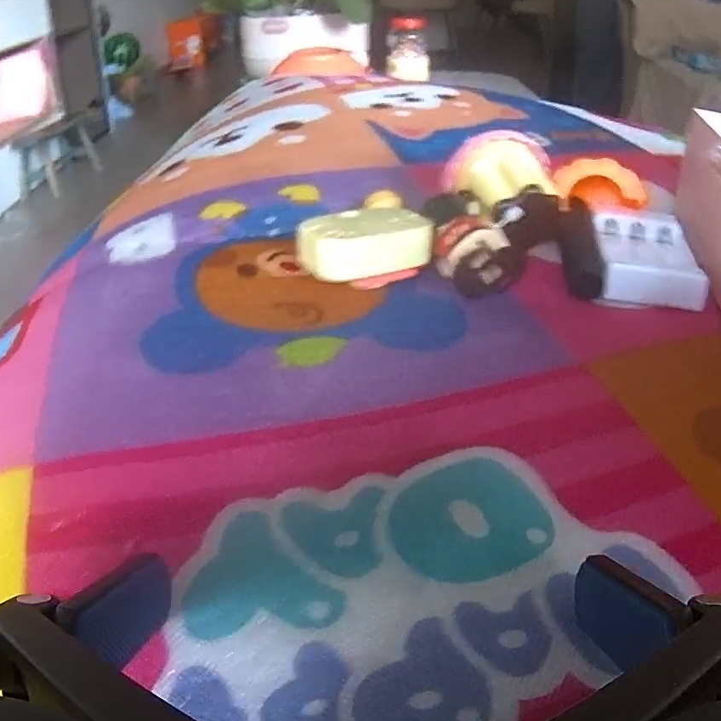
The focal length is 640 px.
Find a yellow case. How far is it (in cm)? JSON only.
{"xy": [364, 246], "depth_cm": 25.2}
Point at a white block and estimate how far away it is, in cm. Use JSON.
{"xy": [649, 263], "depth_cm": 25.7}
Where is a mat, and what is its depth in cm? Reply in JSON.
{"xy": [283, 373], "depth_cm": 22.0}
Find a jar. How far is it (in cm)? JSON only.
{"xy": [409, 50], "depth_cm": 111.1}
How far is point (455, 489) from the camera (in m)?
0.181
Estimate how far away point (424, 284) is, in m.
0.271
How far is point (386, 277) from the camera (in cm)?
26.4
